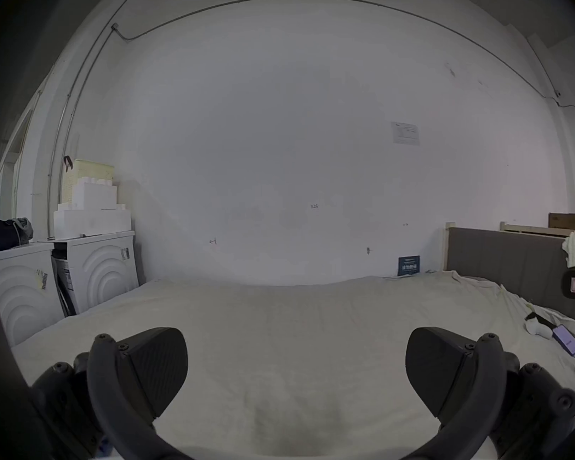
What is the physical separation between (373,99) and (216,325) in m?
1.582

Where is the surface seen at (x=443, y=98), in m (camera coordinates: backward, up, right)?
(-1.052, 1.074, 1.248)

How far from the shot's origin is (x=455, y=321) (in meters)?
0.502

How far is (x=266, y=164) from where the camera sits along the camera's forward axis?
1.181 meters

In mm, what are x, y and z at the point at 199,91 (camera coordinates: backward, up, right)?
(-1162, 1020, -660)

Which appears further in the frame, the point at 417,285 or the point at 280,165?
the point at 280,165

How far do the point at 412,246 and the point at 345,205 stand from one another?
0.552 metres

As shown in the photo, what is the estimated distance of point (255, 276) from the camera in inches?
47.93

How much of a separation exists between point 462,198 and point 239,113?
5.653ft

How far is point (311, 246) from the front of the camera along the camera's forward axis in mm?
1195

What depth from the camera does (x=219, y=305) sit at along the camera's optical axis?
835 mm

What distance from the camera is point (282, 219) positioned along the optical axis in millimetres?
1195

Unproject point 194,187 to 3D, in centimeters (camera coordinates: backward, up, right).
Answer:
(-120.9, 27.5, -61.1)

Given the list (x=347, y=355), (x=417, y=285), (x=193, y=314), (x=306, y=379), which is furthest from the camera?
(x=417, y=285)

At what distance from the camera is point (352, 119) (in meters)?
1.137

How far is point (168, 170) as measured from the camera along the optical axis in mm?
1209

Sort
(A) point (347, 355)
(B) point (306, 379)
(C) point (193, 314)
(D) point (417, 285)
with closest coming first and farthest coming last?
(B) point (306, 379), (A) point (347, 355), (C) point (193, 314), (D) point (417, 285)

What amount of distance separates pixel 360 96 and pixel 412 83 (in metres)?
0.518

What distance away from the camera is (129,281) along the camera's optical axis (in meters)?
1.045

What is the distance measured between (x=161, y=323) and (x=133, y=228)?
999 mm

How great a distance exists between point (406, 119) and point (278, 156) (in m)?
0.959

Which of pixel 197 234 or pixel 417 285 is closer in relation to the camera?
pixel 417 285

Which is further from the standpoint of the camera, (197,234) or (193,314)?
(197,234)
